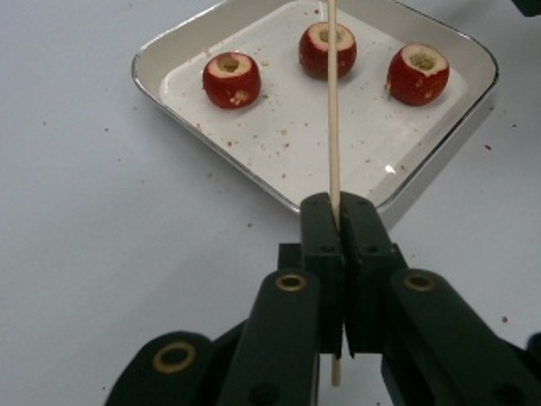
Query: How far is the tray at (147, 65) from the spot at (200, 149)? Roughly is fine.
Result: Roughly 56 mm.
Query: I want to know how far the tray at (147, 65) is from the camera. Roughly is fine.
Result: Roughly 195 mm.
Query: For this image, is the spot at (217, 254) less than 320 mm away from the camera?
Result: Yes.
